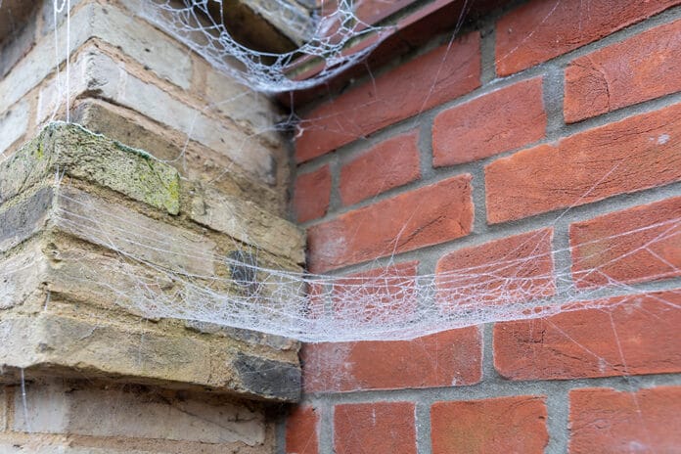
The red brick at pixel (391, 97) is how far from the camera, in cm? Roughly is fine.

78 centimeters.

